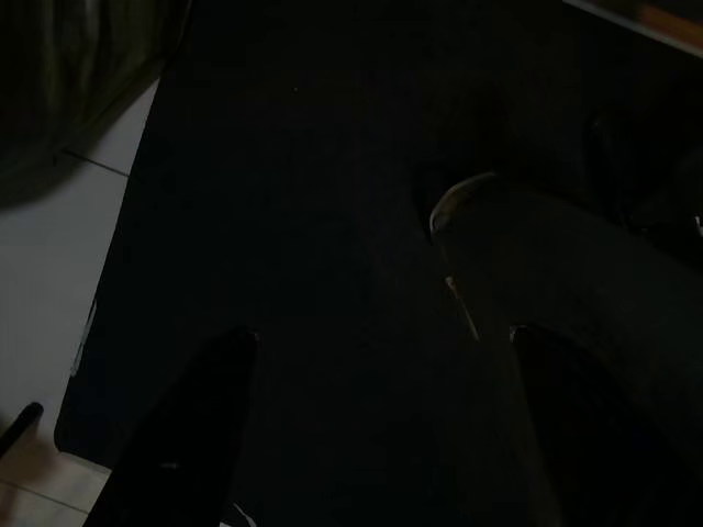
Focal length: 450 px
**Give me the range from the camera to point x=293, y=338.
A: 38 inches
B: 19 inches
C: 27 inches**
C: 27 inches

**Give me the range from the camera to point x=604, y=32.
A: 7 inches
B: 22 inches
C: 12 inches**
B: 22 inches

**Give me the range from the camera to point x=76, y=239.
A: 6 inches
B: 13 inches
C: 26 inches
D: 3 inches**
C: 26 inches

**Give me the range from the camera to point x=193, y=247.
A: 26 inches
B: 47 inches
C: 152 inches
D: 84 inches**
A: 26 inches

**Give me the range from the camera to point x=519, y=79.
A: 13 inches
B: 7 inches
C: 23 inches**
C: 23 inches

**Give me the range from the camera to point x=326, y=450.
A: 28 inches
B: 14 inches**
A: 28 inches

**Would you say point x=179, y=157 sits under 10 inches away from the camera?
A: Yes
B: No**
B: No

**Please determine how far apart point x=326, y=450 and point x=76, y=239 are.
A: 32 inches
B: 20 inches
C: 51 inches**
B: 20 inches

